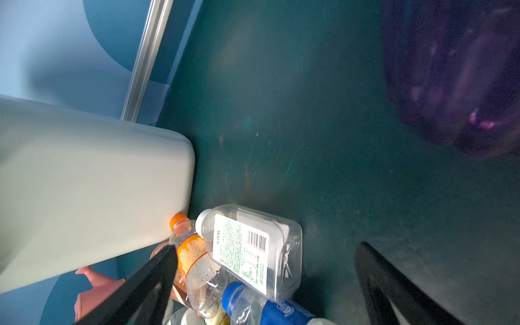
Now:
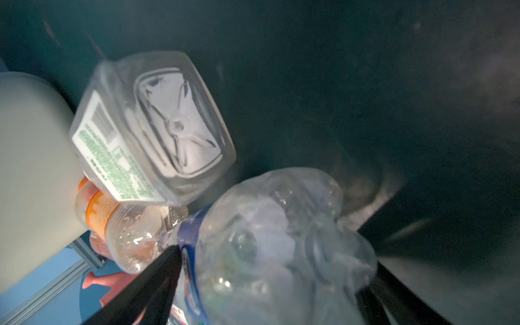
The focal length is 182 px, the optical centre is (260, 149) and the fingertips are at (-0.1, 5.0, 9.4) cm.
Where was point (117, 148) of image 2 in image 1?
[255, 255]
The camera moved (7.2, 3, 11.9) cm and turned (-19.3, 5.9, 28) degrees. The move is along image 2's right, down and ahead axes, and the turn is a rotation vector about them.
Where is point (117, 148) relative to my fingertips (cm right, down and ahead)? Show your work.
Match in image 1: (255, 255)
Lens distortion: small
Corrected for the turn = (255, 255) rotated by (19.3, -5.9, -28) degrees = (269, 182)
Parallax in x = 269 - 117 = 152 px
Pixels from centre = 269 - 260 = 9 px
Depth = (focal length × move right - pixels from centre × move ahead) / parallax = (182 × 7.2 - 9 × 11.9) / 152 = (1310.4 - 107.1) / 152 = 1203.3 / 152 = 7.9 cm
Right of the camera = (x - centre x) × depth / focal length = (117 - 260) × 7.9 / 182 = -6.2 cm
Down from the camera = (y - centre y) × depth / focal length = (148 - 149) × 7.9 / 182 = 0.0 cm
Offset = (right, down, depth) - fingertips = (-6.2, 0.0, 7.9) - (-0.1, 5.0, 9.4) = (-6.1, -5.0, -1.5) cm
Between the fingers? no
